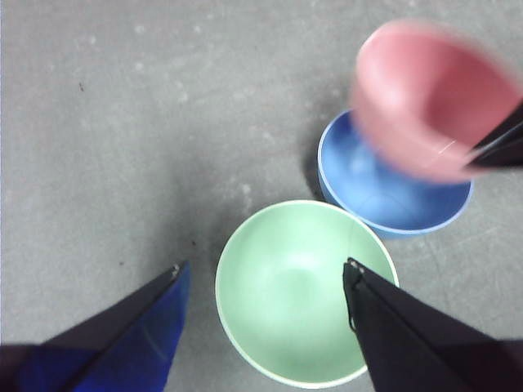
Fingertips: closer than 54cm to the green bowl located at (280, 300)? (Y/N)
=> Y
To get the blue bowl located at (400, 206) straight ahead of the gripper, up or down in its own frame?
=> It's down in the gripper's frame.
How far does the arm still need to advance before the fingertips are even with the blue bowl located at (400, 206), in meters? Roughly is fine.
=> 0.26m ahead.
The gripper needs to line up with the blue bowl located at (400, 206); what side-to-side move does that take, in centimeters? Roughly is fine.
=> 15cm right or so.
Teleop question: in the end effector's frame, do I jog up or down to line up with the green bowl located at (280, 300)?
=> Shift down.
